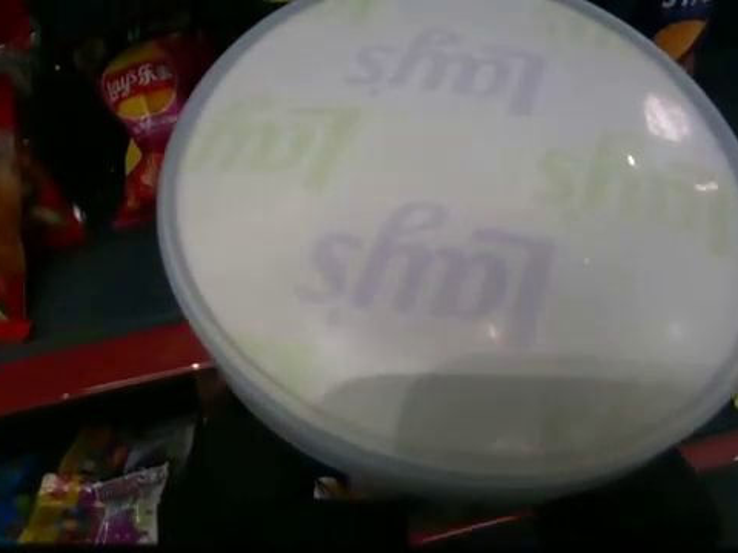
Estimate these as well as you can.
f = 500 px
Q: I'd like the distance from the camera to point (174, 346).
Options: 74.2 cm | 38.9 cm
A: 38.9 cm
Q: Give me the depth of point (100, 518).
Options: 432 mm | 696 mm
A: 696 mm
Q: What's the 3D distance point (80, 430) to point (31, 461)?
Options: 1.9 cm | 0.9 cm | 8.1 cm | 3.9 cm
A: 8.1 cm
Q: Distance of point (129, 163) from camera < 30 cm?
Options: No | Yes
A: No
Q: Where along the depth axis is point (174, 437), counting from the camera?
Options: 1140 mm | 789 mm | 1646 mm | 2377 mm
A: 789 mm
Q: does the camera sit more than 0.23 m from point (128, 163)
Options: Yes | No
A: Yes
